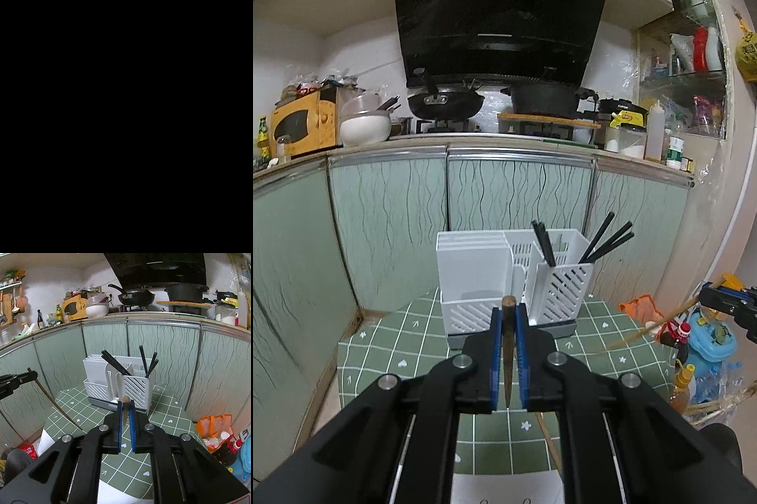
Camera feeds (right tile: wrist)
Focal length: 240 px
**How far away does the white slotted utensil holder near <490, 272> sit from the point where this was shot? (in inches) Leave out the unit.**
13.5

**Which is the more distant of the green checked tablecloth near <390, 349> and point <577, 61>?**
point <577, 61>

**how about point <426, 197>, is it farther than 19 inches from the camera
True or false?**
true

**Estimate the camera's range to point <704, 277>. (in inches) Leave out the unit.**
26.3

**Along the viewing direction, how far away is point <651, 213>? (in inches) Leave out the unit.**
28.9

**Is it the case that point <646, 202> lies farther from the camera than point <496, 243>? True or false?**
true

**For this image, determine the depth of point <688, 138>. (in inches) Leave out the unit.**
25.7

